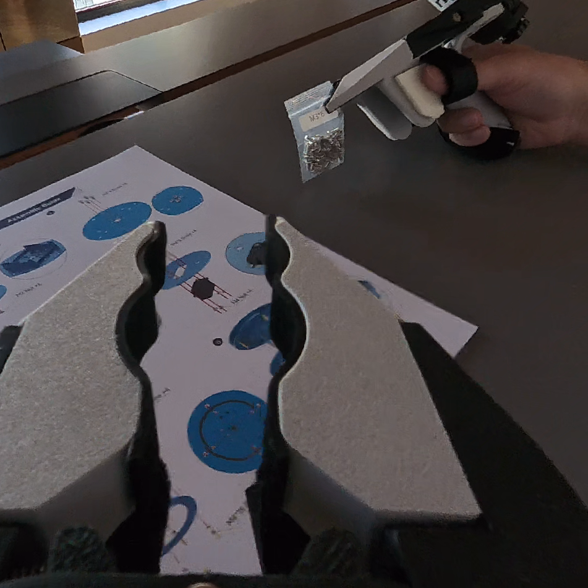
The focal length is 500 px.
[request] Need depth of the point at (x=443, y=79) from the camera. Report lengths in cm. Round it.
[reply] About 34 cm
[request] Find the real distance, not the image one, between the point at (x=277, y=562) and the point at (x=203, y=122). Report lengths in cm. Round it.
[reply] About 35 cm
[request] Check the photo: how much farther is the point at (x=203, y=122) than the point at (x=277, y=562) (cm)? Round it.
[reply] About 24 cm
[request] Report the point-to-point distance between the point at (x=443, y=79) and the point at (x=582, y=391). Report lengths in cm. Round it.
[reply] About 21 cm
[request] In this picture, how far from the camera is the point at (x=582, y=391) (cm)? Round it.
[reply] About 25 cm
[request] Quick check: how far is the point at (x=492, y=447) from the point at (x=112, y=87) (cm)? Round it.
[reply] About 51 cm
[request] I'd like the distance from the camera to the point at (x=112, y=87). Report lengths in cm. Round it.
[reply] About 47 cm
